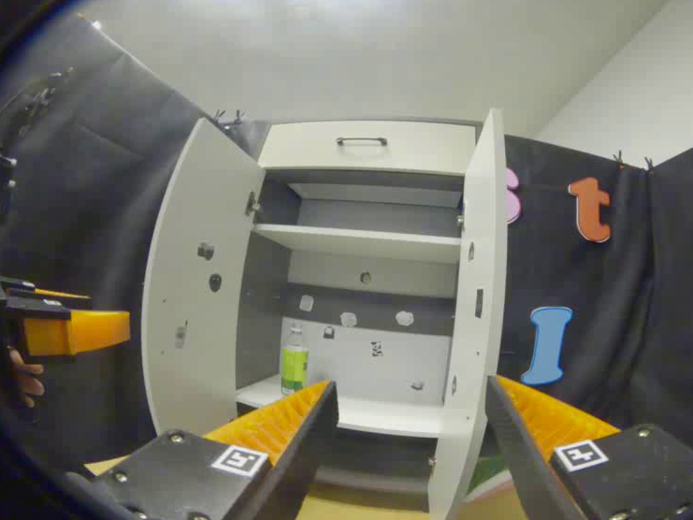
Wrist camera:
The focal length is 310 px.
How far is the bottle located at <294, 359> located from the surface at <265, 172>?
485 mm

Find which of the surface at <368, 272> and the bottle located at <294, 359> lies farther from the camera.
the surface at <368, 272>

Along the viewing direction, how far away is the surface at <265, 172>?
670 mm

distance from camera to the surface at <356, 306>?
847 mm

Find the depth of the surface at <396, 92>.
1960 mm

